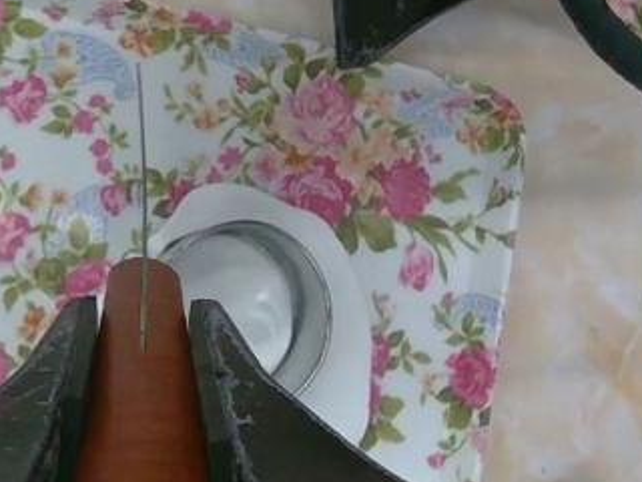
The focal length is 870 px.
Query: If I drew a straight line from the surface at [251, 392] to the surface at [83, 219], how long would it be?
Result: ~24.1 cm
Query: How far is it from the surface at [11, 264] over to the surface at [63, 125]?
Result: ~5.7 cm
Query: Find the distance between the surface at [458, 436] and the camera.
Result: ~38.7 cm
